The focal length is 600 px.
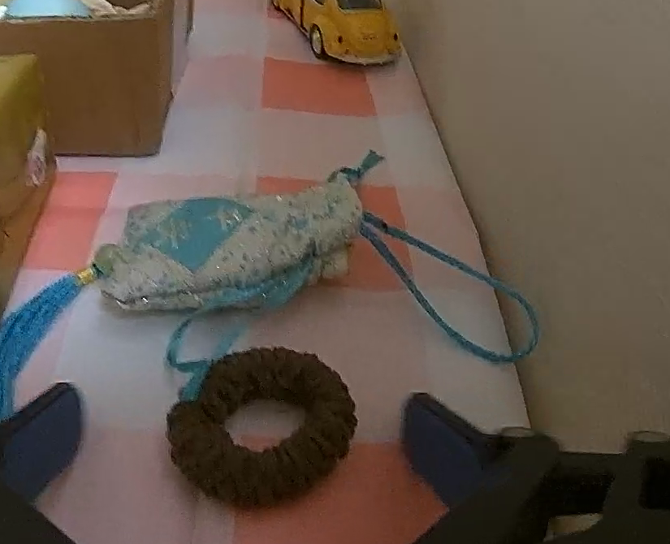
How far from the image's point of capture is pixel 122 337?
172 millimetres

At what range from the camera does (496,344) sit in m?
0.191

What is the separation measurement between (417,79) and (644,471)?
0.896 feet

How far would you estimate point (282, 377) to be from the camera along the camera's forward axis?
0.510ft

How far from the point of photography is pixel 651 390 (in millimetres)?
128

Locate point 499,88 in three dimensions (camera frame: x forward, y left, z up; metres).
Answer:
(0.220, -0.065, 0.069)

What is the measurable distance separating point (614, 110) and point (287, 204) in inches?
3.93

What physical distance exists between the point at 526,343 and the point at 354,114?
0.475 ft

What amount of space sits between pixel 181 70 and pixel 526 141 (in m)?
0.173

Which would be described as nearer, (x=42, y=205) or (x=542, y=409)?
(x=542, y=409)

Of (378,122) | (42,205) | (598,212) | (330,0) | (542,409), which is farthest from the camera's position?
(330,0)

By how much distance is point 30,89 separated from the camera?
0.574 ft

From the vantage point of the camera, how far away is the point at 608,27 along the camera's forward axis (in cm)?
14.6

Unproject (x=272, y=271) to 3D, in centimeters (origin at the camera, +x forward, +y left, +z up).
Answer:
(17.1, 1.8, 0.0)

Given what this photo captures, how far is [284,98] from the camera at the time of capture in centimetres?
28.5

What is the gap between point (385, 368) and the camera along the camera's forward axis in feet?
0.585

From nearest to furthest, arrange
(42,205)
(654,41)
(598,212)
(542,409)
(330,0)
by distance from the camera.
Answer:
(654,41) < (598,212) < (542,409) < (42,205) < (330,0)

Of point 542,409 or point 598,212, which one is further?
point 542,409

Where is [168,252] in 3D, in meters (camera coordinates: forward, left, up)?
(0.172, 0.048, 0.006)

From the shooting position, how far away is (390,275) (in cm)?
20.6

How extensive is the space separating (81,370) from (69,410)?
0.134 feet

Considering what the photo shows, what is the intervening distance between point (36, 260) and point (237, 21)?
0.224 m
